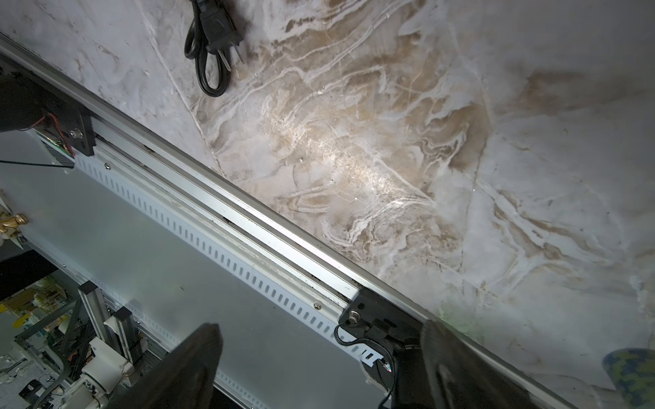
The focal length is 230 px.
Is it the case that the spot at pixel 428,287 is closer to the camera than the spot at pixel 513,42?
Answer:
no
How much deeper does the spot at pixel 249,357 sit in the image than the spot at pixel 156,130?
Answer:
~6.5 in
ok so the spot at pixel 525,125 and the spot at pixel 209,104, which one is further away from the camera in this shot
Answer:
the spot at pixel 209,104
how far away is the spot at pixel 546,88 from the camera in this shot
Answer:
~5.4 in
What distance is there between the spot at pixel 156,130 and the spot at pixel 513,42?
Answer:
~13.2 in
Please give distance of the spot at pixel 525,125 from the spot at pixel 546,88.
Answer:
~0.8 in
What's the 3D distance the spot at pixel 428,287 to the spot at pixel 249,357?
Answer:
~14.8 in
